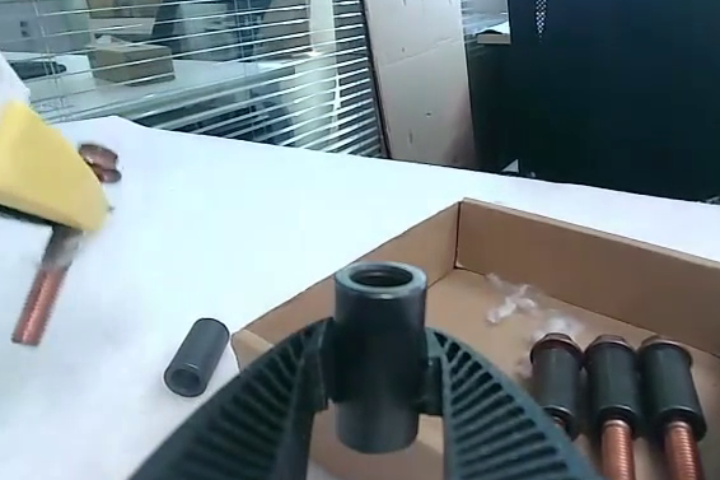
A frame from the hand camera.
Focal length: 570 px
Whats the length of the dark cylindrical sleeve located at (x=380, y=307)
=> roughly 4.0 cm
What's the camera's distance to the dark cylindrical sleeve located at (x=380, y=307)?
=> roughly 10.8 cm
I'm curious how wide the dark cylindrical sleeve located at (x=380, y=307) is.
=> roughly 1.8 cm
